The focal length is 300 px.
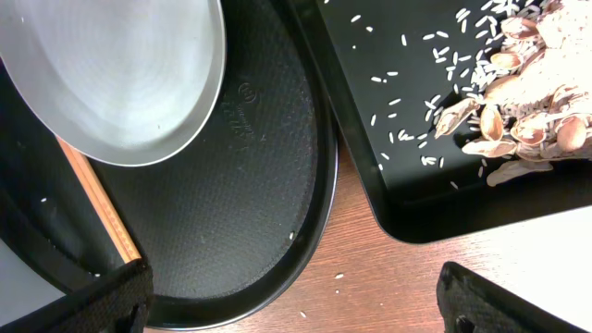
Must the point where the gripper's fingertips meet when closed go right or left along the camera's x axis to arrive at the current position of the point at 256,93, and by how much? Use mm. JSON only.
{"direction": "left", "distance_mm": 26}

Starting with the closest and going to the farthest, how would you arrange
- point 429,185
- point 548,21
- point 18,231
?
point 548,21 → point 429,185 → point 18,231

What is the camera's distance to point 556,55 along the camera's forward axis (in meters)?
0.17

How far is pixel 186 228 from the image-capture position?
269 millimetres

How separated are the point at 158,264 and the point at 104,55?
0.628 ft

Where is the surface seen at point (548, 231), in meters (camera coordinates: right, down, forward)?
(0.174, 0.045, 0.203)

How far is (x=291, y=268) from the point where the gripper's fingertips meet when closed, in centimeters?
15.3

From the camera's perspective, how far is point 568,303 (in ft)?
0.70

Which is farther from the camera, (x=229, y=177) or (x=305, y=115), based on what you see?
(x=229, y=177)

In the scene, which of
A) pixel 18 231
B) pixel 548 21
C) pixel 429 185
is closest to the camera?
pixel 548 21

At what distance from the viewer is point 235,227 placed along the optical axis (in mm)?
256

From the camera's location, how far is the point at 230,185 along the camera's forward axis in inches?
9.63

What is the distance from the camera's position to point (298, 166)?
22.6 cm

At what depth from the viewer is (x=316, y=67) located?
0.625 feet

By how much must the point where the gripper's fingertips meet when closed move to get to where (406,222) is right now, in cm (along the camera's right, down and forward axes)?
(7.6, 0.3, 10.7)

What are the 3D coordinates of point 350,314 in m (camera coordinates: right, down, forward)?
(0.049, 0.130, 0.260)

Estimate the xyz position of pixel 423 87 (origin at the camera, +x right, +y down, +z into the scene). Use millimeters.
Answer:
(83, -50, 191)

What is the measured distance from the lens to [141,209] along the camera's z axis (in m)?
0.27

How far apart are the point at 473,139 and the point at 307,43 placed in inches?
4.85

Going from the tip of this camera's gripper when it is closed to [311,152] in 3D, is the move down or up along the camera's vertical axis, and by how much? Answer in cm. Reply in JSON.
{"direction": "up", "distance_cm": 4.5}

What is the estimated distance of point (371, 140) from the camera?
8.19 inches

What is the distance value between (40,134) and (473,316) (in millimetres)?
347

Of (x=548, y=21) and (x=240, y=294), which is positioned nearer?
(x=548, y=21)

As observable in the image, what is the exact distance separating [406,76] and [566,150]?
10.3cm

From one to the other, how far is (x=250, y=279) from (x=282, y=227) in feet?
0.21

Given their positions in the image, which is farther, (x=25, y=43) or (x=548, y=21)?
(x=25, y=43)

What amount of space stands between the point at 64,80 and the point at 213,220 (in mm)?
168
